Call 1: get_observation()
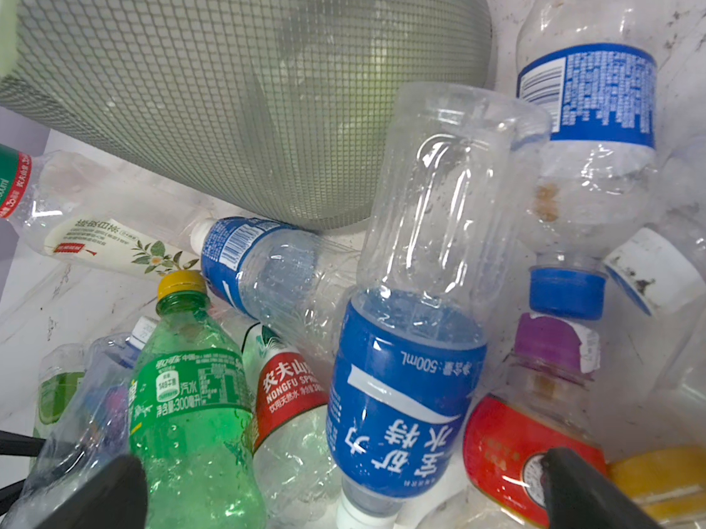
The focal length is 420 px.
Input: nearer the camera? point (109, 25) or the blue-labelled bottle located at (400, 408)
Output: point (109, 25)
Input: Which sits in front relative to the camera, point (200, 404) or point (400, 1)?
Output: point (400, 1)
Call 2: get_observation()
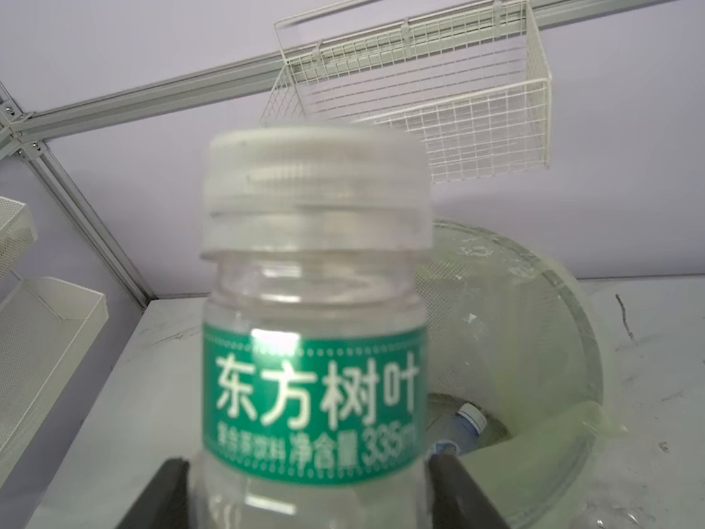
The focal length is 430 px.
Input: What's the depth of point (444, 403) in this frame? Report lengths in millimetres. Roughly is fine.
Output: 571
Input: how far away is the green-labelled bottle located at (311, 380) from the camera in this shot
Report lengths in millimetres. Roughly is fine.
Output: 62
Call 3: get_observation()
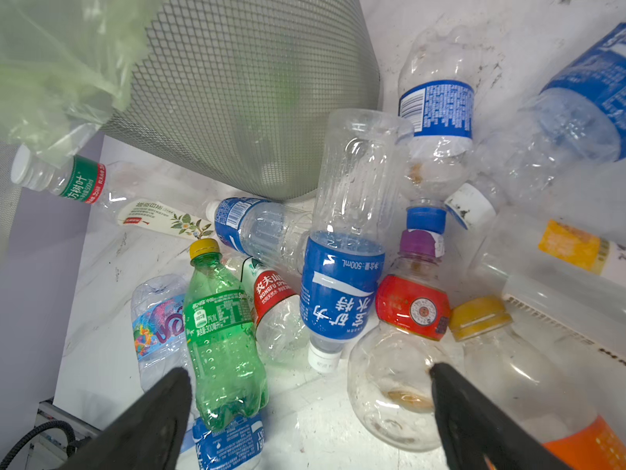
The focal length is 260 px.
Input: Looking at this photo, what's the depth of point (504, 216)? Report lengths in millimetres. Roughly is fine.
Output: 186
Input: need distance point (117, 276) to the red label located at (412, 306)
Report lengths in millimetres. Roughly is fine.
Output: 538
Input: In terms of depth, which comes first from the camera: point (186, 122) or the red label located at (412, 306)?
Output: point (186, 122)
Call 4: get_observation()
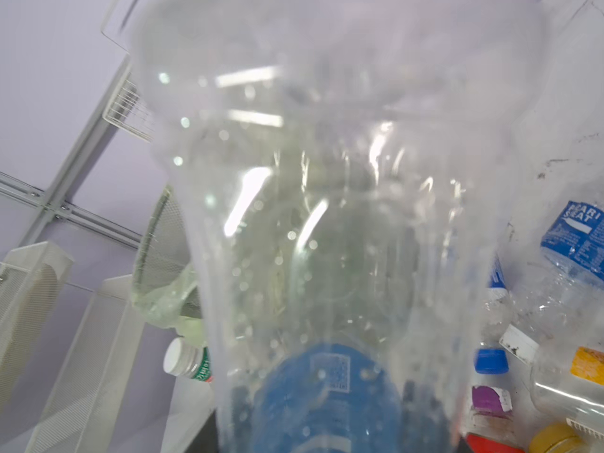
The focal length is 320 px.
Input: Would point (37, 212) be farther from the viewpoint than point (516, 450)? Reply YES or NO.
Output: YES.
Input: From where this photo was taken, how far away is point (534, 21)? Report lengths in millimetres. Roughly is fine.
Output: 437
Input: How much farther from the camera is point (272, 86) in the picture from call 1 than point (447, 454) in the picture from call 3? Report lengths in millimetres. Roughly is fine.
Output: 79
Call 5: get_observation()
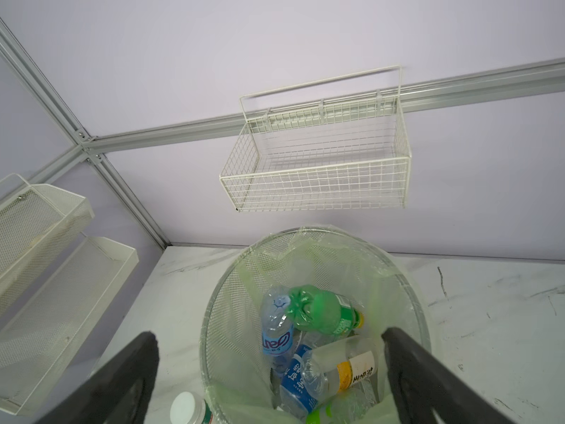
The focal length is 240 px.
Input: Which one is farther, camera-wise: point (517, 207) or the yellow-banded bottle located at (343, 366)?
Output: point (517, 207)
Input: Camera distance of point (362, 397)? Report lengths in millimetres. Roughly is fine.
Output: 353
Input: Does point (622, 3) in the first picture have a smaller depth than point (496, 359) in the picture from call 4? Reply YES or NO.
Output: YES.
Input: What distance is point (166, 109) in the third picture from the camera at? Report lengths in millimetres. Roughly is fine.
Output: 147
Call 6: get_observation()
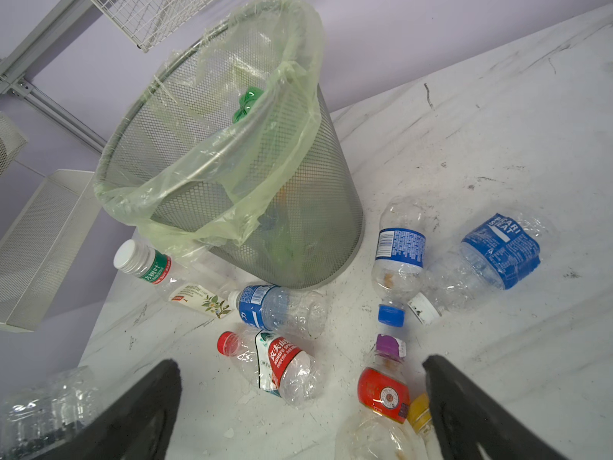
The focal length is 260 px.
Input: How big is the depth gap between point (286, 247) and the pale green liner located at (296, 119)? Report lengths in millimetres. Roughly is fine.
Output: 103
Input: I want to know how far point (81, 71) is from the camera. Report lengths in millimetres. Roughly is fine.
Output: 570
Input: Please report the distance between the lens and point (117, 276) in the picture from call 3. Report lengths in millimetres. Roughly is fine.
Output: 495
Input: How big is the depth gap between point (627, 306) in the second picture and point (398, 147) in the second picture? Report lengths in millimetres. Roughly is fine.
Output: 567
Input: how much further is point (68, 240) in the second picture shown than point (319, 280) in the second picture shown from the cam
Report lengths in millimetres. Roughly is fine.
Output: 674
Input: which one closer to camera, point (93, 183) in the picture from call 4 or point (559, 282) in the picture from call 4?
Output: point (559, 282) in the picture from call 4
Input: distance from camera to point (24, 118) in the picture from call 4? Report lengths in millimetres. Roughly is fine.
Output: 653
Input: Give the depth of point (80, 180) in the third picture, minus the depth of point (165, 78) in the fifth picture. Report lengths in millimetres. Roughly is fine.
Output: -209
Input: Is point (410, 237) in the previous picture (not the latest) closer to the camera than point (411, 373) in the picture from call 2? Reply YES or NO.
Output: NO.
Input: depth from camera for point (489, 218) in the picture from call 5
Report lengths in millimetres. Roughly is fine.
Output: 532
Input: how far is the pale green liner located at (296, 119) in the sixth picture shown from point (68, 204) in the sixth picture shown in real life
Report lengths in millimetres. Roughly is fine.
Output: 731
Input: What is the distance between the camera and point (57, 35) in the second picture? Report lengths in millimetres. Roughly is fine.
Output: 528
